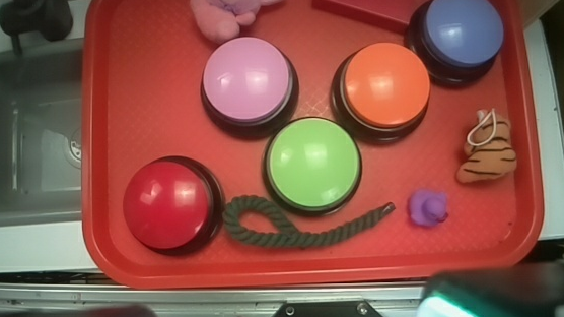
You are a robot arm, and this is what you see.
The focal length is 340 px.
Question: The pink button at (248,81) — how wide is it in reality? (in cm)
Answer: 7.4 cm, roughly.

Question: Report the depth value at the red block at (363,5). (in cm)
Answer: Close to 29.1 cm.

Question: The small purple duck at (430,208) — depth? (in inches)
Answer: I'd estimate 11.3 in.

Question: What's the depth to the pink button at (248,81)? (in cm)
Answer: Roughly 26.7 cm from the viewpoint.

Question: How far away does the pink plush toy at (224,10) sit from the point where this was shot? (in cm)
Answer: Maybe 27.8 cm.

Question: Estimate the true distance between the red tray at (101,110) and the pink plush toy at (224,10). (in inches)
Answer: The distance is about 5.5 in.

